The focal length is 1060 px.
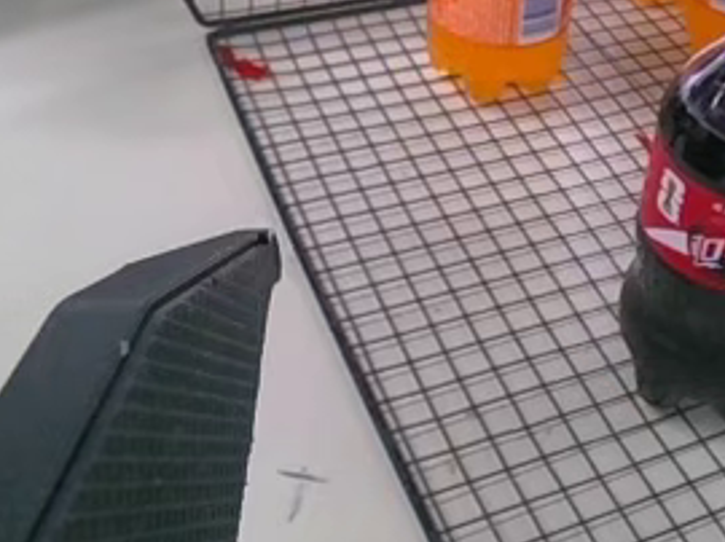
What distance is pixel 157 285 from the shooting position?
0.084 m

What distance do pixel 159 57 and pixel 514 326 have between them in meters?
0.216

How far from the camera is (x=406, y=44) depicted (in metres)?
0.490

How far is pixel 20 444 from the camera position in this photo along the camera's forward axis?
6.9 centimetres

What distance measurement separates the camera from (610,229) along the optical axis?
1.313ft

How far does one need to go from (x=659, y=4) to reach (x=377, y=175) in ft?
0.625

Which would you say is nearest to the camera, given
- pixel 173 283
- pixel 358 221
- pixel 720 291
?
pixel 173 283

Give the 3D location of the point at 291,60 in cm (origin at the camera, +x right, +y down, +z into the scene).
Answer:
(-3.1, -9.5, 48.2)

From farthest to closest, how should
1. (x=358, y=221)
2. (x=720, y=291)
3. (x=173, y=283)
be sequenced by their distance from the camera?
(x=358, y=221), (x=720, y=291), (x=173, y=283)

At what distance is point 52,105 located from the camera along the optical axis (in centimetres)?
45.9

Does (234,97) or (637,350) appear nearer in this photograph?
(637,350)

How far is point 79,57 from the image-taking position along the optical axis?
0.484 m

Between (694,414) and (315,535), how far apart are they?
126mm

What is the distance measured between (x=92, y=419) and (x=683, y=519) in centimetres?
27.3

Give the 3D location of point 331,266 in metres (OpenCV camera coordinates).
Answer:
(-0.010, -0.002, 0.387)

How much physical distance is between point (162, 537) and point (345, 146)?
368 mm

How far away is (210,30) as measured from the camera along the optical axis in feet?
1.637

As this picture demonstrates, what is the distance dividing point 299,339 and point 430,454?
6.4 centimetres

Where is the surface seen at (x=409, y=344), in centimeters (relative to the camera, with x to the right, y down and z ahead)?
(1.7, 2.4, 36.1)

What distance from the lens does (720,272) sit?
288 mm

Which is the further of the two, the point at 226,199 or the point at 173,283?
the point at 226,199

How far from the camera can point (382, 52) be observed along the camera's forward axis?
1.591 ft
